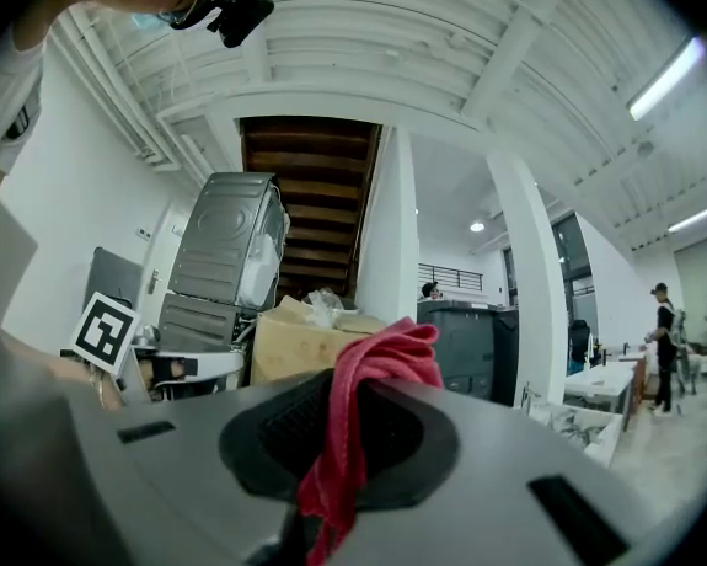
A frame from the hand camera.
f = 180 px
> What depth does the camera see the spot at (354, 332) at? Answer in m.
0.6
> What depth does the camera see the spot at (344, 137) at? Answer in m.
1.4
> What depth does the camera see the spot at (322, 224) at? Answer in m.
2.0
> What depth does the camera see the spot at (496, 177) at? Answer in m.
1.2
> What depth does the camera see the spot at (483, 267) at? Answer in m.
4.2
